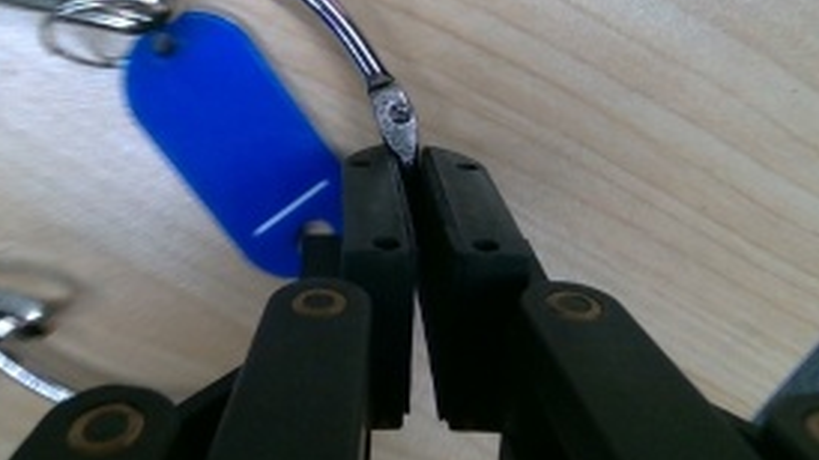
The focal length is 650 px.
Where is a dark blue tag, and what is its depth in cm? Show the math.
Position in the image: (216, 112)
Edge pixels: (158, 34), (306, 222)
Span in the image = √((306 - 158)² + (222 - 34)²) = 239 px
Actual span ≈ 3.9 cm
Distance from the camera = focal length · actual span / span in the image = 650 · 3.9 / 239 = 10.6 cm
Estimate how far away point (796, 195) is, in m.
0.114
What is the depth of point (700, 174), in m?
0.112
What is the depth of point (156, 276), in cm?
11.5
